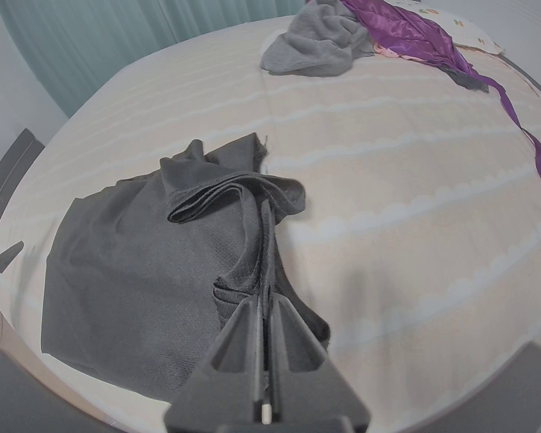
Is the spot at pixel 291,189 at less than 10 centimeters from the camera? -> no
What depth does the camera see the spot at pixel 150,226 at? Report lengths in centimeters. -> 14.4 centimeters
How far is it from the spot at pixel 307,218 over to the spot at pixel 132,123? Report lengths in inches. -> 15.2 inches
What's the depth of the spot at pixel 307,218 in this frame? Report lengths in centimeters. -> 15.3 centimeters
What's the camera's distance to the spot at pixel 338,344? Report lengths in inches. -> 4.3 inches
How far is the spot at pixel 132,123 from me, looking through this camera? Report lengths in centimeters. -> 30.0 centimeters
